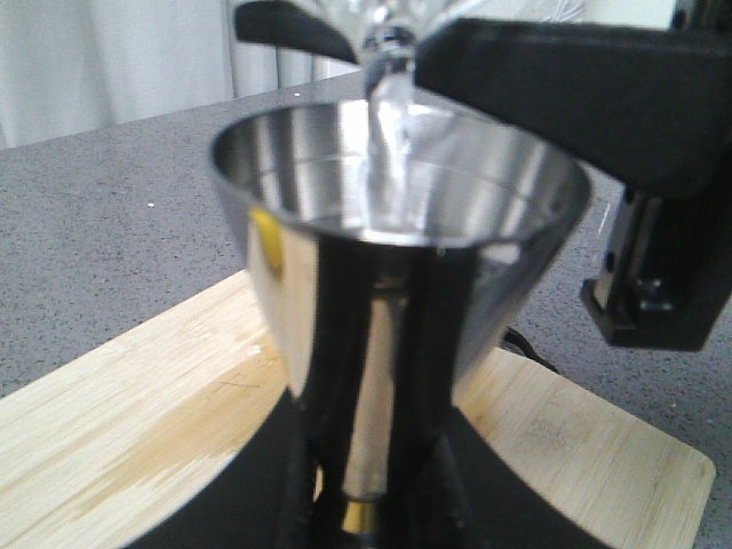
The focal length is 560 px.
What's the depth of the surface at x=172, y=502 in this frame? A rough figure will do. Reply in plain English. The camera is separated from the surface at x=172, y=502 by 24 centimeters.
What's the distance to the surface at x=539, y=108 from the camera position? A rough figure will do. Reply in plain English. The distance from the camera to the surface at x=539, y=108 comes out to 8 centimeters.
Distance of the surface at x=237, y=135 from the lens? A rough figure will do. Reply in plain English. The camera sees the surface at x=237, y=135 at a depth of 10 centimeters.
